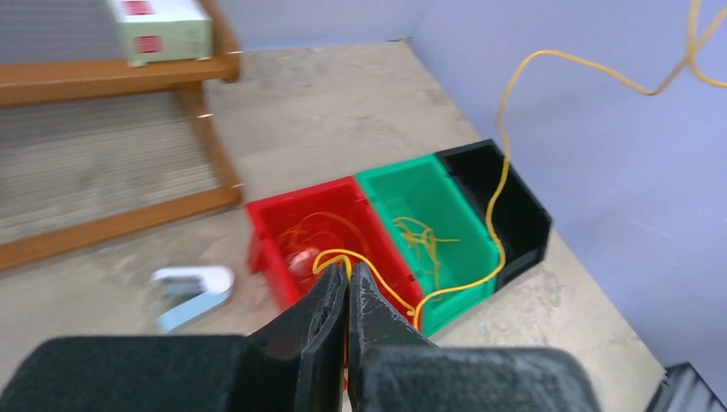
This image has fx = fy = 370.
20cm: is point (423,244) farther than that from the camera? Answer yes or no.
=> yes
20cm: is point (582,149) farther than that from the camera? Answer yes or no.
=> yes
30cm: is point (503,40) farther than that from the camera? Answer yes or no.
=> yes
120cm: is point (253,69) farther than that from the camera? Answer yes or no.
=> no
